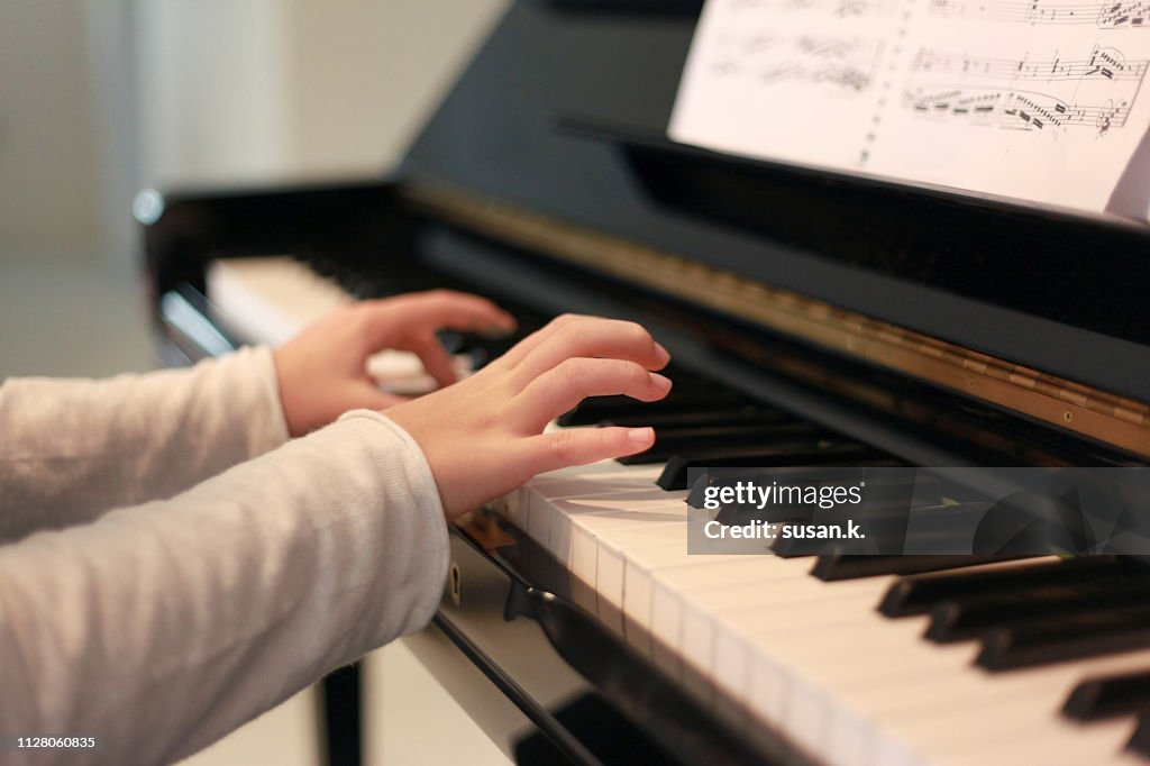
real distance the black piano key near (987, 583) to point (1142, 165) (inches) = 7.1
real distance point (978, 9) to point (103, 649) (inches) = 17.8
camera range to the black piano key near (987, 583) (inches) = 24.5
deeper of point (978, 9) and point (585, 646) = point (978, 9)
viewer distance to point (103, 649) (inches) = 24.6
